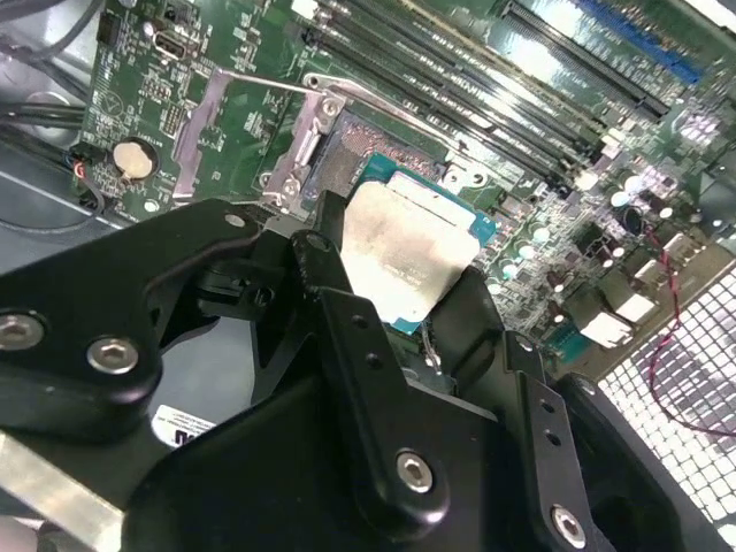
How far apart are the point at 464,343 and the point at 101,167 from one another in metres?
0.22

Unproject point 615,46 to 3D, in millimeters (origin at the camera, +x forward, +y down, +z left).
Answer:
(198, -100, -110)

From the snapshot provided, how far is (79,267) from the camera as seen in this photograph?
7.2 cm

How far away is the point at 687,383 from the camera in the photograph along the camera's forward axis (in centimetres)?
20.7

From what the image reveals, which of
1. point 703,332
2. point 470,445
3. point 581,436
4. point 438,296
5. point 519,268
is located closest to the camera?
point 470,445

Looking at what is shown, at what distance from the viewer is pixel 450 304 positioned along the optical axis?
0.490 feet

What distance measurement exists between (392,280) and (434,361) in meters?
0.15

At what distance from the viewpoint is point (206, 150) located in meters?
0.23

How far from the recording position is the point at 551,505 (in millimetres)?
70

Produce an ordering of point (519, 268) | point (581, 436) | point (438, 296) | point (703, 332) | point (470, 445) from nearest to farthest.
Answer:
point (470, 445), point (581, 436), point (438, 296), point (703, 332), point (519, 268)

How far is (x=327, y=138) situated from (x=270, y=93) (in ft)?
0.11

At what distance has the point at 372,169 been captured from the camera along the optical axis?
0.436 feet

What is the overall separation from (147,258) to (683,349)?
238 millimetres

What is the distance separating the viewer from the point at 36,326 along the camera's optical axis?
0.195ft

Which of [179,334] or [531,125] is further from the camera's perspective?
[531,125]

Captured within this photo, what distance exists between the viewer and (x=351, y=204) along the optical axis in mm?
136

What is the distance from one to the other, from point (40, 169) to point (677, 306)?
13.85 inches

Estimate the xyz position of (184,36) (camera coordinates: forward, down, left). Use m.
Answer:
(0.206, -0.108, 0.083)

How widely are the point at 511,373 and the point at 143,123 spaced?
8.54 inches

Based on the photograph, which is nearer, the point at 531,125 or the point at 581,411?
the point at 581,411

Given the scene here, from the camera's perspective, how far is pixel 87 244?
0.254 ft

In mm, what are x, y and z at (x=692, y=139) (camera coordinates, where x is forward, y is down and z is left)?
(218, -64, -158)
